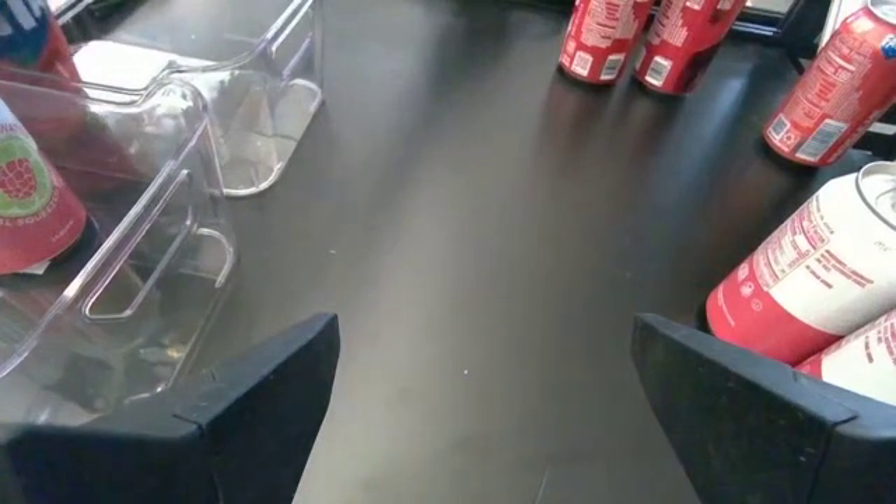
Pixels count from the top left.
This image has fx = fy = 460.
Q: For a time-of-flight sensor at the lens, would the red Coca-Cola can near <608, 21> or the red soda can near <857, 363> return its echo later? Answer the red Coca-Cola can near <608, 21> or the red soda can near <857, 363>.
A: the red Coca-Cola can
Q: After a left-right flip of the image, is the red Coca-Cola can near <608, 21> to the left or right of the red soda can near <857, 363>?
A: right
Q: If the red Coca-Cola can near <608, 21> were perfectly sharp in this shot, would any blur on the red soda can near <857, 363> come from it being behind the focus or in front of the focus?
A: in front of the focus
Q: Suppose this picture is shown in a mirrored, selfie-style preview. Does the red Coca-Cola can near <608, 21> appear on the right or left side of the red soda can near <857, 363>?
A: right
